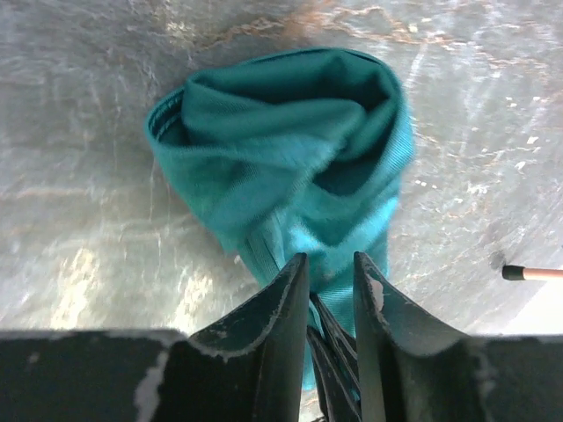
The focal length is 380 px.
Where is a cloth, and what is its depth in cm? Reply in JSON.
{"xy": [280, 135], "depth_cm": 12.0}
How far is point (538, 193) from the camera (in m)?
0.384
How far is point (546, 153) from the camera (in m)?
0.326
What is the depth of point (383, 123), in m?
0.130
